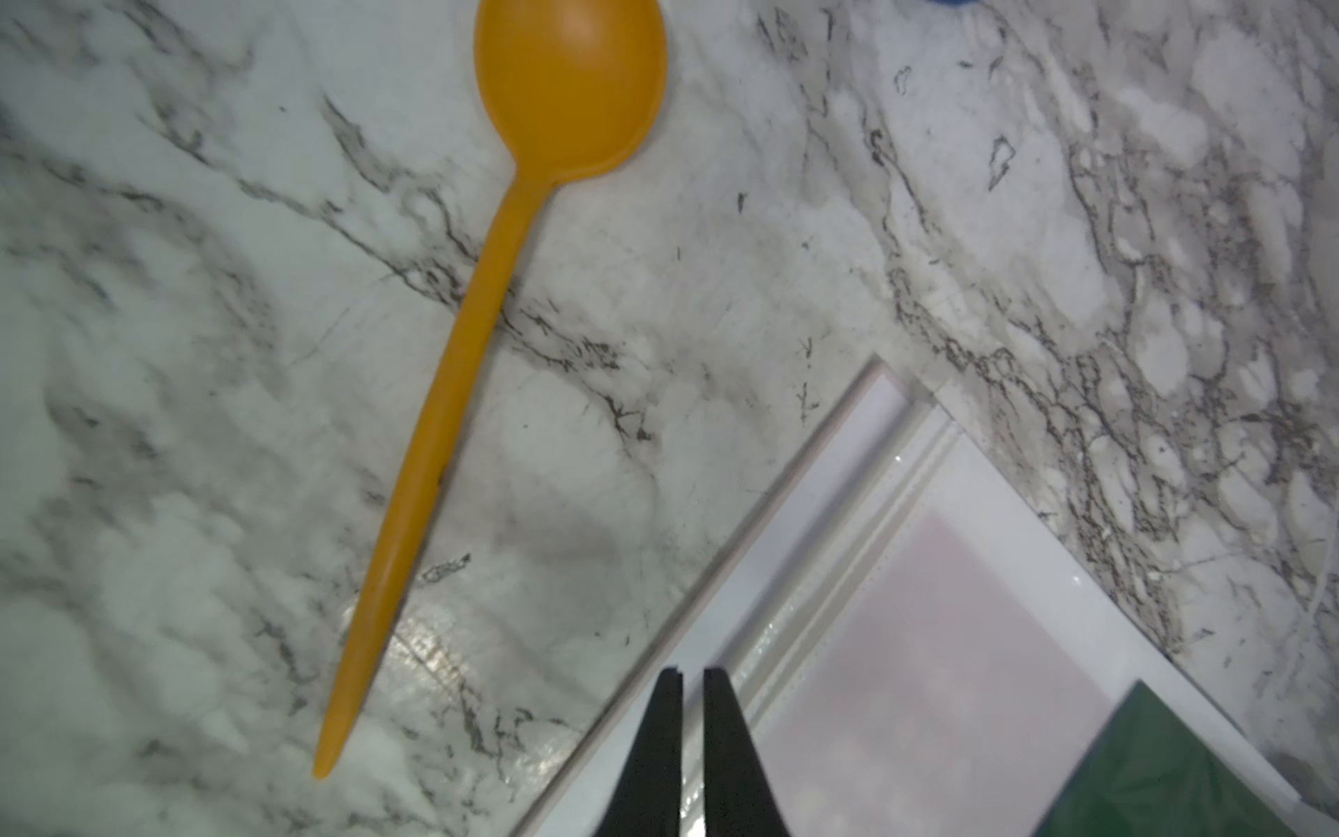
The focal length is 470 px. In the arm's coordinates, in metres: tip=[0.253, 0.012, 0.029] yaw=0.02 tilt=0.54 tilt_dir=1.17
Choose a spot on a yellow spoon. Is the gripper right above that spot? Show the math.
Yellow spoon: pixel (569, 59)
Where the gripper would land: (666, 651)
Offset right in the image ≈ -0.023 m
Offset up in the image ≈ 0.125 m
Image right, in the arm's axes = (cos(yaw), sin(yaw)) = (cos(0.02), sin(0.02)) = (1.000, 0.020)
Image up, in the arm's axes = (-sin(yaw), cos(yaw)) = (-0.020, 1.000)
Move = offset right * image right + offset up * image up = -0.023 * (1.000, 0.020) + 0.125 * (-0.020, 1.000) = (-0.025, 0.125) m
Target = tip + move = (0.253, 0.012) + (-0.025, 0.125) = (0.228, 0.137) m
Length of the move = sqrt((-0.025)^2 + 0.125^2) = 0.127 m
Lined up (within 0.02 m)? 0.127 >= 0.02, so no
